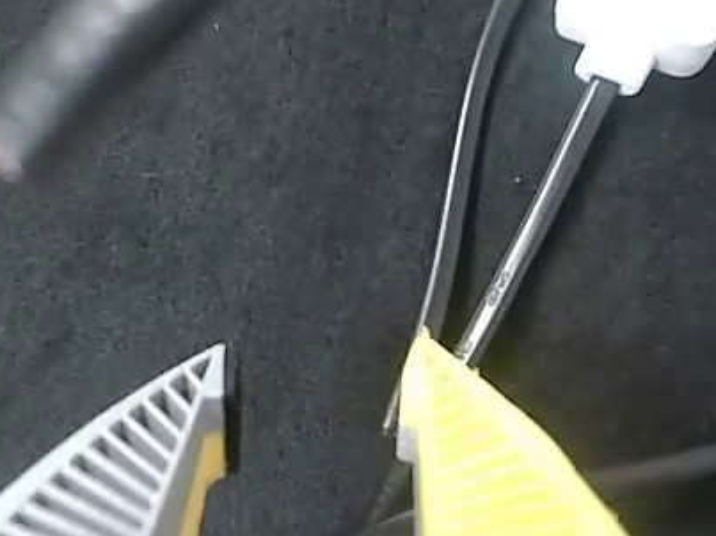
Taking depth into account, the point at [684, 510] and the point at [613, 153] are 61 millimetres apart.
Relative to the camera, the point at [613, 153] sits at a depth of 148 millimetres.
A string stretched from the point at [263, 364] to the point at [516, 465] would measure 60 millimetres.
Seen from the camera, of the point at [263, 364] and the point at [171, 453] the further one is the point at [263, 364].
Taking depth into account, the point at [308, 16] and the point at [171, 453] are 98 millimetres apart.
